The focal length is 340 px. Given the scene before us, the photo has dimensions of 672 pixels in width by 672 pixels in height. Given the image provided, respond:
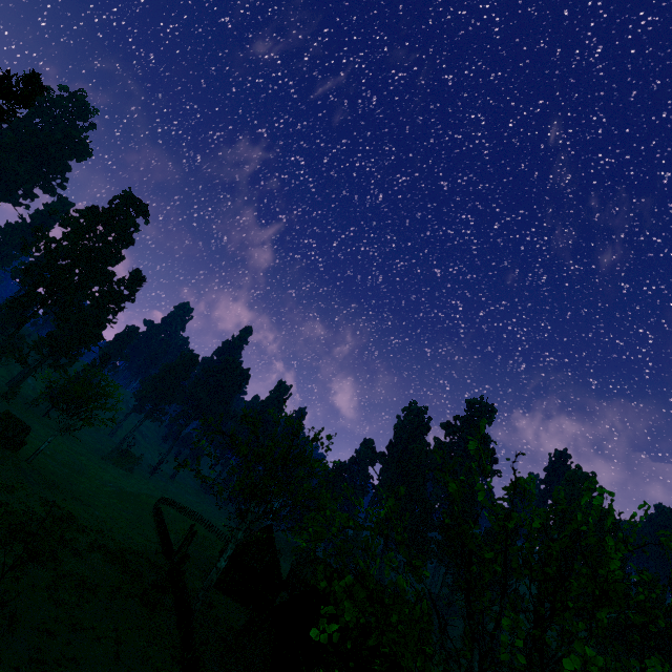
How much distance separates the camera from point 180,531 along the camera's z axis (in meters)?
51.7

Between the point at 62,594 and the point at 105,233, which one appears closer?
the point at 62,594

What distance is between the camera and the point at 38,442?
46.8 m

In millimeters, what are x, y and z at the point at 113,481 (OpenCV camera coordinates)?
(-35753, 23412, 54094)

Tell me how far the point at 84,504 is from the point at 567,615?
137 ft

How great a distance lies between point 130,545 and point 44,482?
10.2 metres

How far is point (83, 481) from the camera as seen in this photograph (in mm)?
45281

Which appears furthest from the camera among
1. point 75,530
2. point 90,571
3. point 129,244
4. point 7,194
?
point 7,194

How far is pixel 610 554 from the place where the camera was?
641 centimetres

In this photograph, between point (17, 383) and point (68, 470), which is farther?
point (17, 383)

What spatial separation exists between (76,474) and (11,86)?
45.0m

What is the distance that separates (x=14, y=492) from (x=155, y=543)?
1651 centimetres

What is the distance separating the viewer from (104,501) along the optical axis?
40000 mm

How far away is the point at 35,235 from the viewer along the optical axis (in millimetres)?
60406

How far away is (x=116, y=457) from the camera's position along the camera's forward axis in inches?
2793

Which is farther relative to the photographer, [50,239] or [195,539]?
[50,239]

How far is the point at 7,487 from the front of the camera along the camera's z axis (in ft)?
84.2

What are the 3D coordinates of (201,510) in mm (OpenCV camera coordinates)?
(-30820, 39934, 76750)

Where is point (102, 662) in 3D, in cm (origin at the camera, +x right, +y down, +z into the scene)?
(-1182, 1650, 1700)

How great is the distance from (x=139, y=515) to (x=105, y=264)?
4319cm

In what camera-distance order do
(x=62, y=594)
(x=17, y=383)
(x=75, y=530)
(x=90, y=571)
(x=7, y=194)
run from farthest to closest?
(x=7, y=194) → (x=17, y=383) → (x=75, y=530) → (x=90, y=571) → (x=62, y=594)

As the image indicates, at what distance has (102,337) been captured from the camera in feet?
217

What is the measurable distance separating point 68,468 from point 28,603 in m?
35.6
